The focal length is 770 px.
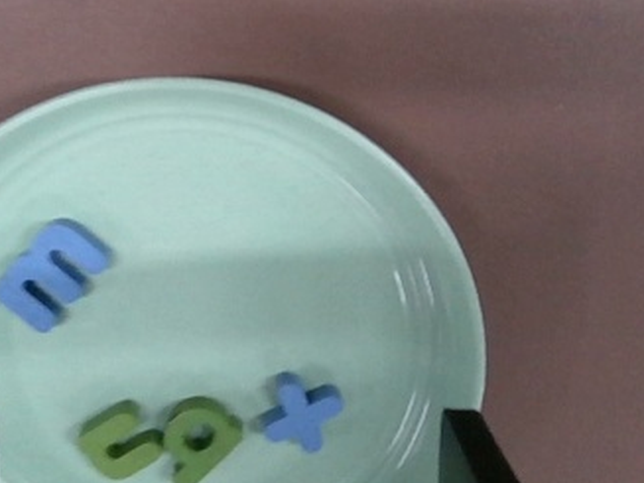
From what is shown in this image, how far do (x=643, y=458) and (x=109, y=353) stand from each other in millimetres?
211

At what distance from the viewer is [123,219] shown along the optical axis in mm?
253

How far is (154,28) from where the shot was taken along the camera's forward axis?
9.36 inches

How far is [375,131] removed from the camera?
0.850 ft

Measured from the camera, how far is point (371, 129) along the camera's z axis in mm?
259

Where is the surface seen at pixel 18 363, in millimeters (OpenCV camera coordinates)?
(-107, 43, 266)

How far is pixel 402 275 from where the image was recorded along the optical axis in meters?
0.268

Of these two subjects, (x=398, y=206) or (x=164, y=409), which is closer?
(x=398, y=206)

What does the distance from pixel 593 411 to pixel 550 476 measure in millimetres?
31

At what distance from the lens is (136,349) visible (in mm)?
270

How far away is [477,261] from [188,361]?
109 millimetres

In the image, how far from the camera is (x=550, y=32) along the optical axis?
0.839 feet

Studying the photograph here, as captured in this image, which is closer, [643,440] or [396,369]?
[396,369]

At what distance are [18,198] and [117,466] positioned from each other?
10.2 centimetres

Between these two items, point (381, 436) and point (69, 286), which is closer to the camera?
point (69, 286)

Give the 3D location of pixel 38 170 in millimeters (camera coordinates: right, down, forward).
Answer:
(-92, -23, 241)

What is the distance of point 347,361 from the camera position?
0.280 m

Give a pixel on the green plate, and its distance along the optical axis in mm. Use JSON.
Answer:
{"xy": [217, 174], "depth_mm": 251}
